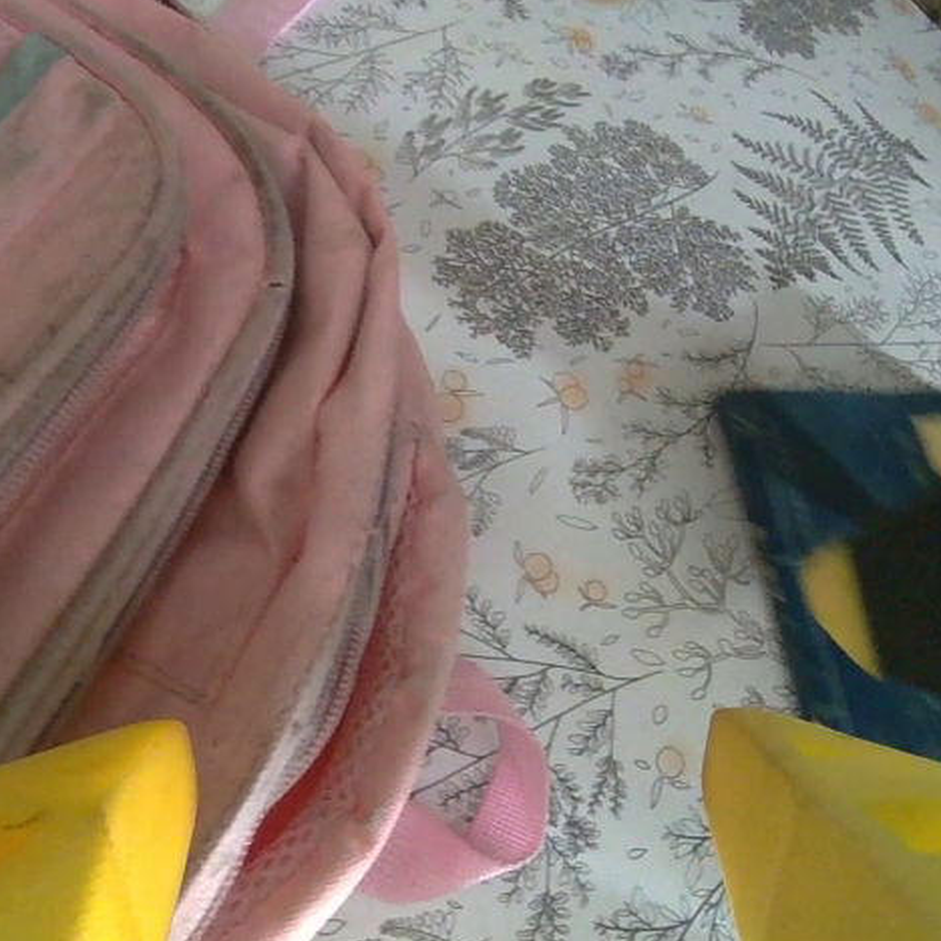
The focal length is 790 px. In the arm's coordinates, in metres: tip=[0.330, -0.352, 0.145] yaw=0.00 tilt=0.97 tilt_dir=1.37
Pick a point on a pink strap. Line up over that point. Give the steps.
Pink strap: pixel (425, 859)
Spot straight below the gripper: (360, 798)
Offset right in the image ~ 0.028 m
Offset up in the image ~ -0.009 m
Image right, in the arm's axes = (cos(yaw), sin(yaw)) = (cos(0.00), sin(0.00)) = (1.000, 0.000)
Image up, in the arm's axes = (-sin(yaw), cos(yaw)) = (0.000, 1.000)
Move = offset right * image right + offset up * image up = 0.028 * (1.000, 0.000) + (-0.009) * (0.000, 1.000) = (0.028, -0.009) m
Goal = tip + move = (0.330, -0.352) + (0.028, -0.009) = (0.358, -0.361) m
Distance to move = sqrt(0.028**2 + (-0.009)**2) = 0.029 m
Lined up already (within 0.02 m)? 0.029 >= 0.02, so no
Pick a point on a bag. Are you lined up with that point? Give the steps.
Bag: pixel (117, 475)
Spot straight below the gripper: (360, 798)
Offset right in the image ~ -0.050 m
Offset up in the image ~ 0.054 m
Image right, in the arm's axes = (cos(yaw), sin(yaw)) = (cos(0.00), sin(0.00)) = (1.000, 0.000)
Image up, in the arm's axes = (-sin(yaw), cos(yaw)) = (0.000, 1.000)
Move = offset right * image right + offset up * image up = -0.050 * (1.000, 0.000) + 0.054 * (0.000, 1.000) = (-0.050, 0.054) m
Goal = tip + move = (0.330, -0.352) + (-0.050, 0.054) = (0.280, -0.298) m
Distance to move = sqrt((-0.050)**2 + 0.054**2) = 0.074 m
Lined up (within 0.02 m)? 0.074 >= 0.02, so no
